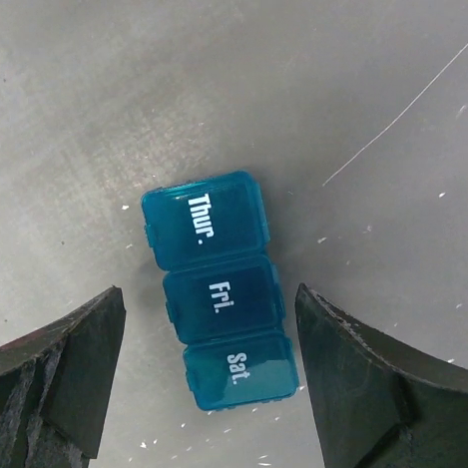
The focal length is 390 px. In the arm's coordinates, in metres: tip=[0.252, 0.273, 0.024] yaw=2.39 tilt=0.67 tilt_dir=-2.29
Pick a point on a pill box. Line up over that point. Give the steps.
Pill box: at (211, 220)
Spot straight below the gripper: (210, 295)
Error right in the picture ≈ 0.000 m
Error up in the picture ≈ 0.031 m
Picture right, in the arm's axes = (cos(yaw), sin(yaw)) = (cos(2.39), sin(2.39)) = (-0.731, 0.683)
Picture up, in the arm's axes = (-sin(yaw), cos(yaw)) = (-0.683, -0.731)
Move = error right * picture right + error up * picture up = 0.000 * (-0.731, 0.683) + 0.031 * (-0.683, -0.731) = (-0.021, -0.023) m
New position = tip + move = (0.252, 0.273) + (-0.021, -0.023) = (0.231, 0.250) m
Distance to move = sqrt((-0.021)^2 + (-0.023)^2) = 0.031 m
Lined up before the move (within 0.02 m)? 0.031 >= 0.02, so no
